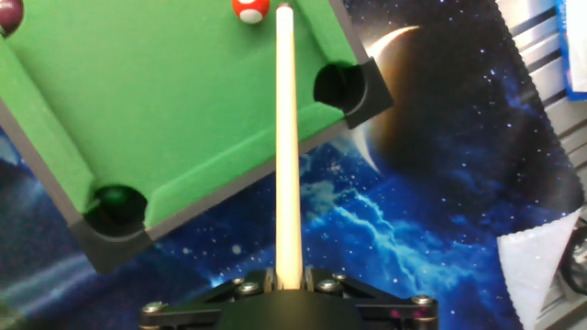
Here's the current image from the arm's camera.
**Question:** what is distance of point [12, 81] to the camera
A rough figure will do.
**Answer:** 24 cm

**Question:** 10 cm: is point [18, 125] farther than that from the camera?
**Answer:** yes

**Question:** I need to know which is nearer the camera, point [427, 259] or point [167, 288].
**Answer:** point [167, 288]

